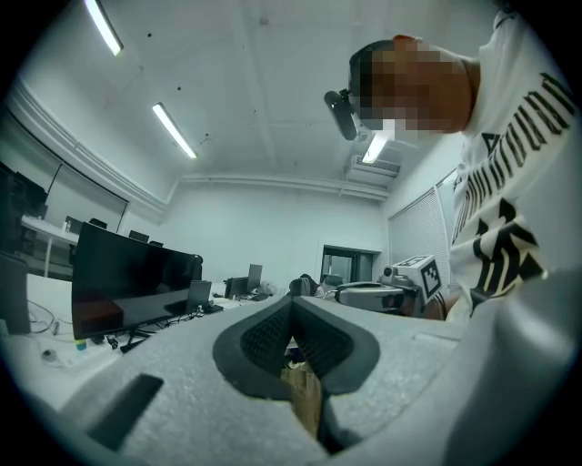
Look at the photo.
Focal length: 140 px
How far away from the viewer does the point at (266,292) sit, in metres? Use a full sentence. The point at (266,292) is at a depth of 2.18 meters.
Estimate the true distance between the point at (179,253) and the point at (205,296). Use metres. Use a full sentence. Going straight from the point at (179,253) to the point at (205,296) covers 0.64 meters.
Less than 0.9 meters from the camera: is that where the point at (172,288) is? Yes
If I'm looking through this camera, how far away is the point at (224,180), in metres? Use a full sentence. Measured from the camera, the point at (224,180) is 2.87 meters away.
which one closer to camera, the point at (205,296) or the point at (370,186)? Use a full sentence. Comparing how far the point at (205,296) and the point at (370,186) are from the camera, the nearer is the point at (205,296).
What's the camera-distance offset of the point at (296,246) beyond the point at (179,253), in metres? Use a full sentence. Relative to the camera, the point at (296,246) is deeper than the point at (179,253) by 2.08 meters.
